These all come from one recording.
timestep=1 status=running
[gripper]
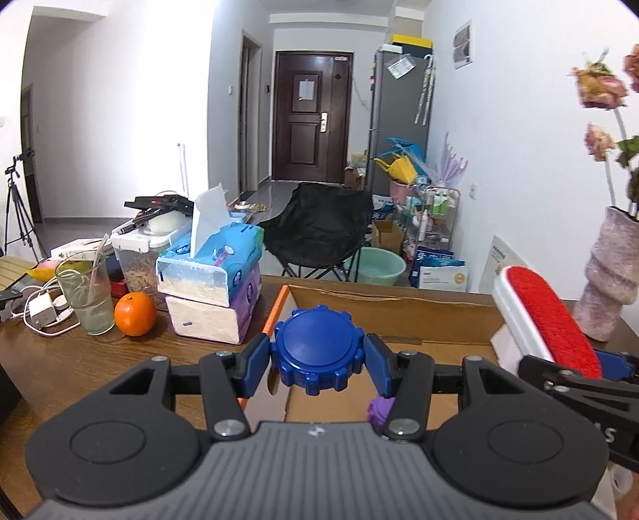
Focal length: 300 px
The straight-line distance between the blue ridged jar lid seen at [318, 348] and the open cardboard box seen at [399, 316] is 10.3 inches.
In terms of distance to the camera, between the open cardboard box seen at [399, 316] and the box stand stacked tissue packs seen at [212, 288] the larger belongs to the open cardboard box.
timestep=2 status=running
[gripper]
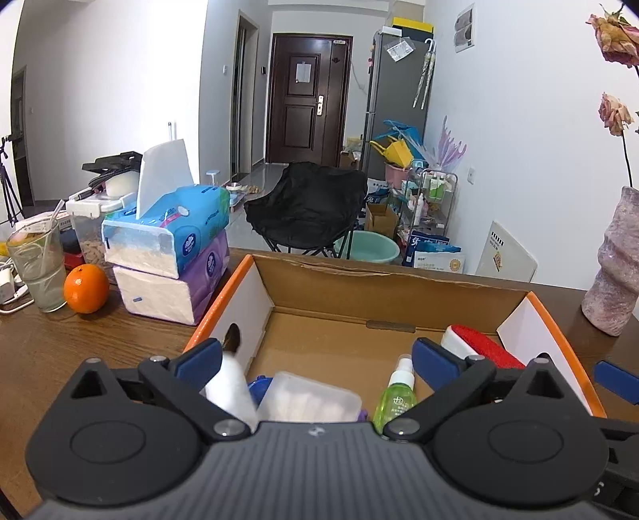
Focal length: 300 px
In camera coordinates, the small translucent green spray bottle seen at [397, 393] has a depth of 8.6 inches.
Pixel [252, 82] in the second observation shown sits 127.7 inches from the camera.
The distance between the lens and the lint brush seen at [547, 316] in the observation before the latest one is 5.6 inches.
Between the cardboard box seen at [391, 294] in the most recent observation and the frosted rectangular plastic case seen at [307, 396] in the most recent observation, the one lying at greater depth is the cardboard box.
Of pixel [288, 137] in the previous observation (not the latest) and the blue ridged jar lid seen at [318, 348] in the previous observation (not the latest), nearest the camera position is the blue ridged jar lid seen at [318, 348] in the previous observation (not the latest).
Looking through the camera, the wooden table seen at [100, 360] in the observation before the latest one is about 12.2 inches away.
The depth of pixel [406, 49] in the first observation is 88.3 inches.
